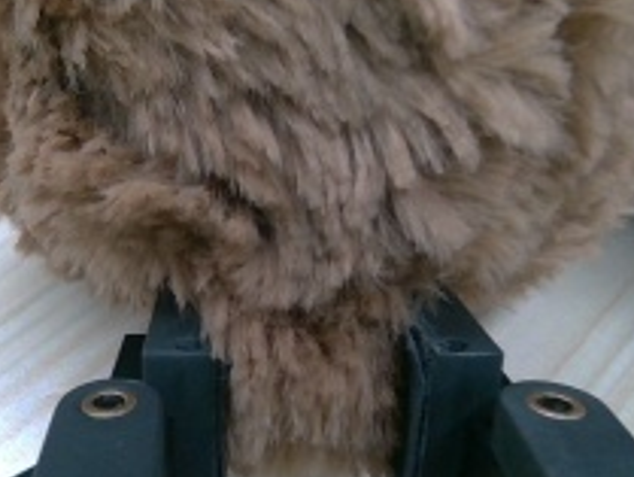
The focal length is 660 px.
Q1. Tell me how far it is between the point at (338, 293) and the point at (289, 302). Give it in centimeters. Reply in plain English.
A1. Straight-line distance, the point at (338, 293) to the point at (289, 302): 0.6 cm.

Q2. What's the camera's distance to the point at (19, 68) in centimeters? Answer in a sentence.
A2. The camera is separated from the point at (19, 68) by 7.7 cm.

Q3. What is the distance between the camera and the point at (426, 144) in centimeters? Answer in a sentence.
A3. The point at (426, 144) appears at a camera distance of 8.0 cm.

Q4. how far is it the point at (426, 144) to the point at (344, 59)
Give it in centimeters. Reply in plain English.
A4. Straight-line distance, the point at (426, 144) to the point at (344, 59): 1.4 cm.

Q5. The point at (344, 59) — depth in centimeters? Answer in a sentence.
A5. Looking through the camera, the point at (344, 59) is about 7.5 cm away.

